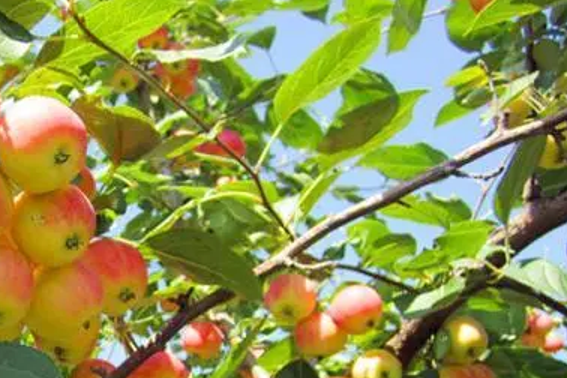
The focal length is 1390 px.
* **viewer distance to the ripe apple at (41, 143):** 60.2 centimetres
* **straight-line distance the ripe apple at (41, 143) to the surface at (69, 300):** 7.9 centimetres
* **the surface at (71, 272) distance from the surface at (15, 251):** 3.2 centimetres
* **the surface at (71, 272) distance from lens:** 64.7 centimetres
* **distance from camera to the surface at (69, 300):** 64.1 centimetres
